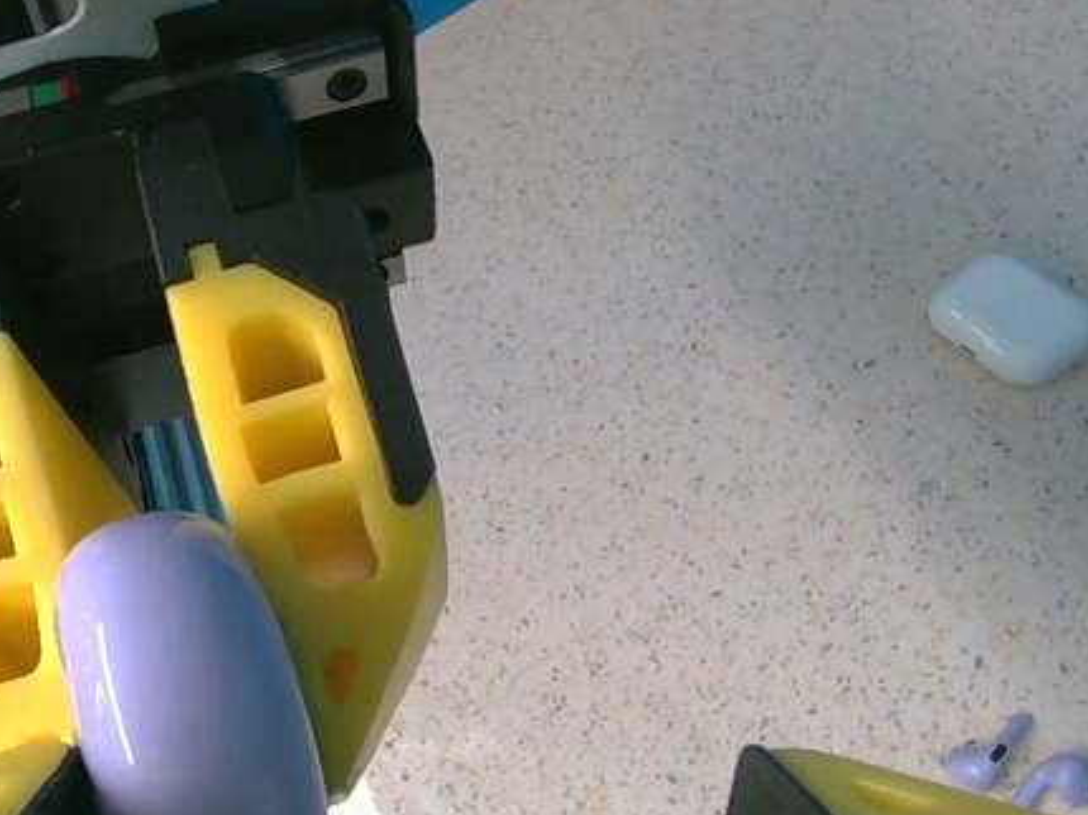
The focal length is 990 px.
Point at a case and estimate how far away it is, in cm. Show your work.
Position in the image: (191, 775)
Opposite edges: (91, 779), (313, 726)
Size in the image = √((313 − 91)² + (779 − 726)²) = 228 px
Real size ≈ 2.0 cm
Depth = focal length × real size / size in the image = 990 × 2.0 / 228 = 8.7 cm
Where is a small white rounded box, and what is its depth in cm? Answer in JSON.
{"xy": [1020, 315], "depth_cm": 39.7}
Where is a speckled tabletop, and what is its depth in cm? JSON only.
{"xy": [735, 446], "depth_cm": 44.0}
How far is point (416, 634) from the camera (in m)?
0.116
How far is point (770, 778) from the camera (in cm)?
8.3
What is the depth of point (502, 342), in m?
0.521
